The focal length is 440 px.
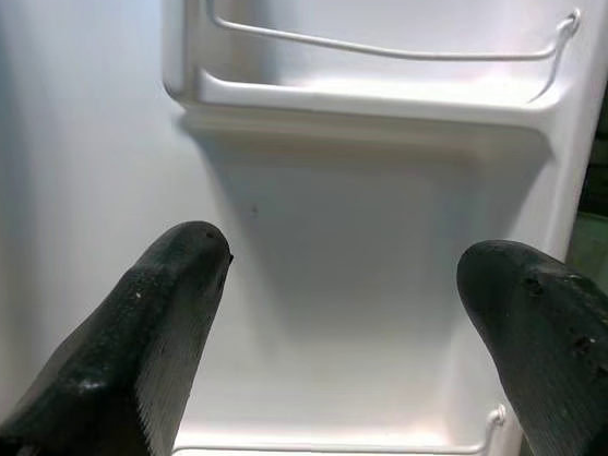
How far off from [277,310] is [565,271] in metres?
0.25

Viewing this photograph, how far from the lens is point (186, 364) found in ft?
0.26

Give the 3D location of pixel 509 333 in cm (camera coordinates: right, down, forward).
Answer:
(3.9, 2.0, 8.3)

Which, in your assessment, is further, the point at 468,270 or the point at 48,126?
the point at 48,126

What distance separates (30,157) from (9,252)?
62 millimetres

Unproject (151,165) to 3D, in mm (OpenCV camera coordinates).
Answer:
(-97, -40, 281)

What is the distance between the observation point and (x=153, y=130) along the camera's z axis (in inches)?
10.79

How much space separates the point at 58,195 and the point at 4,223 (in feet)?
0.11

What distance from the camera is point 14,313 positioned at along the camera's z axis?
11.53 inches

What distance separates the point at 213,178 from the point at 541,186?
19.4 centimetres

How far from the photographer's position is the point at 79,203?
29.1 cm

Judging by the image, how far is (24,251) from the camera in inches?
11.43

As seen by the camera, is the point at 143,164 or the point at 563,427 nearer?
the point at 563,427

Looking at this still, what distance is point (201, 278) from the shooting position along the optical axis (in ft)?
0.28

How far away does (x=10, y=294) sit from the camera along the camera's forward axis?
0.944ft

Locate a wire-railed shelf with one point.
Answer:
(377, 90)

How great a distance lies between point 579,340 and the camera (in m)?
0.06

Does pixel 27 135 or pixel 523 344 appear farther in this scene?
pixel 27 135
